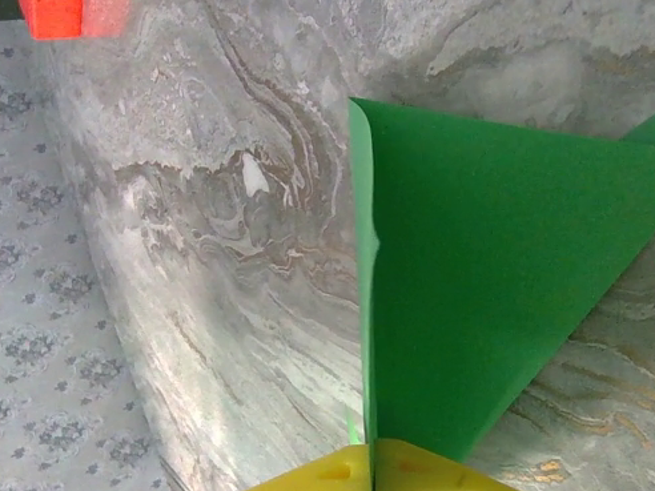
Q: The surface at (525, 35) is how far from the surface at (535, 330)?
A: Around 6.0 centimeters.
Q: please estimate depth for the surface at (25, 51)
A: Around 62.3 centimeters.
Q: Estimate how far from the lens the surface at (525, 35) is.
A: Around 9.9 centimeters.
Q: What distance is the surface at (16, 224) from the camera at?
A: Around 64.9 centimeters.
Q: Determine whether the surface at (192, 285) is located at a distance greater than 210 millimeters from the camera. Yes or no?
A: Yes.
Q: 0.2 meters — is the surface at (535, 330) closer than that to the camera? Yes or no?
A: Yes.
